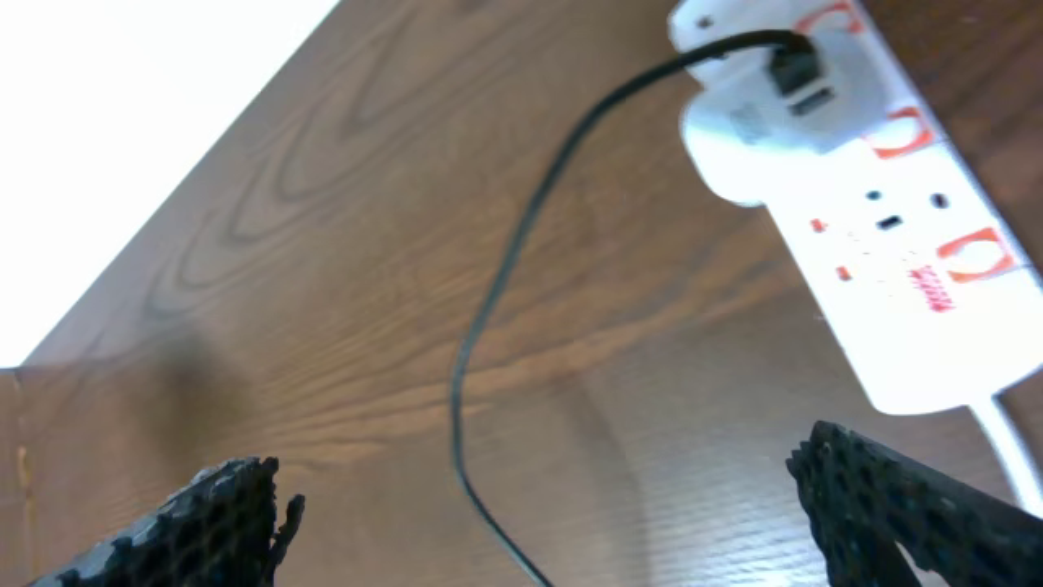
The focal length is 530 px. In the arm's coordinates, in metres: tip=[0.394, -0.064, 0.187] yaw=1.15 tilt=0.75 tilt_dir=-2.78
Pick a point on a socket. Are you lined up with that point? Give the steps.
Socket: pixel (888, 245)
Spot straight below the gripper: (735, 389)
Gap right in the picture ≈ 0.063 m
Gap up in the picture ≈ 0.062 m
Picture right, in the arm's axes = (cos(yaw), sin(yaw)) = (cos(1.15), sin(1.15)) = (0.408, 0.913)
Picture up, in the arm's axes = (-sin(yaw), cos(yaw)) = (-0.913, 0.408)
Move = gap right × picture right + gap up × picture up = 0.063 × (0.408, 0.913) + 0.062 × (-0.913, 0.408) = (-0.031, 0.083) m
Target = tip + move = (0.394, -0.064) + (-0.031, 0.083) = (0.363, 0.019) m
Distance to move = √((-0.031)² + 0.083²) = 0.089 m
Lined up (within 0.02 m)? 0.089 ≥ 0.02, so no
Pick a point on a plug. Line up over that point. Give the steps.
Plug: pixel (748, 111)
Spot straight below the gripper: (735, 389)
Gap right in the picture ≈ 0.020 m
Gap up in the picture ≈ 0.111 m
Picture right, in the arm's axes = (cos(yaw), sin(yaw)) = (cos(1.15), sin(1.15)) = (0.408, 0.913)
Picture up, in the arm's axes = (-sin(yaw), cos(yaw)) = (-0.913, 0.408)
Move = gap right × picture right + gap up × picture up = 0.020 × (0.408, 0.913) + 0.111 × (-0.913, 0.408) = (-0.093, 0.064) m
Target = tip + move = (0.394, -0.064) + (-0.093, 0.064) = (0.301, 0.000) m
Distance to move = √((-0.093)² + 0.064²) = 0.113 m
Lined up before moving (within 0.02 m)? 0.113 ≥ 0.02, so no
